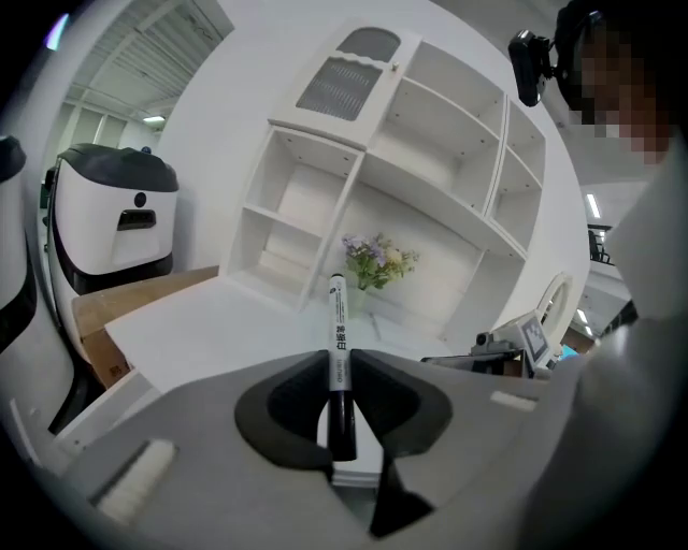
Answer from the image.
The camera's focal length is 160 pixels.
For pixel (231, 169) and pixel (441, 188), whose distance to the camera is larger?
pixel (231, 169)
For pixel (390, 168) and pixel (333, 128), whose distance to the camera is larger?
pixel (390, 168)
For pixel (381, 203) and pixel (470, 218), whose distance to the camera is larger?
pixel (381, 203)
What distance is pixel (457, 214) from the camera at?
46.5 centimetres
